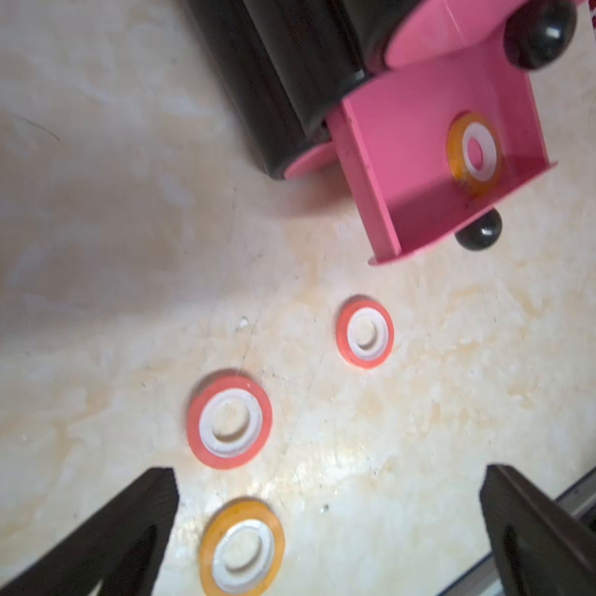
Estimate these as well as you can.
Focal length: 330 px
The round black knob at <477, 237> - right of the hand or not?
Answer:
yes
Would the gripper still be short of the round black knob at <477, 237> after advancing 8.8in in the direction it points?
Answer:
no
